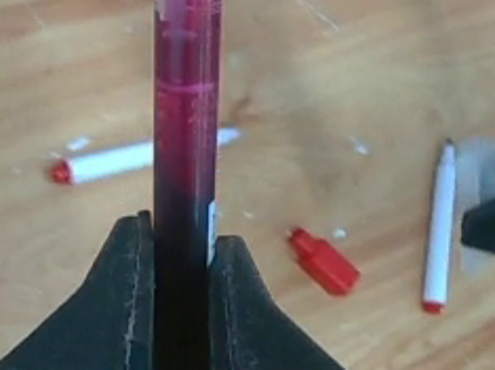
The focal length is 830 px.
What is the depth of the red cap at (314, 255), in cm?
35.4
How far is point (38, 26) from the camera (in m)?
0.325
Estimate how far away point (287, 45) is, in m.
0.377
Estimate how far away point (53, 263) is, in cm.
30.8
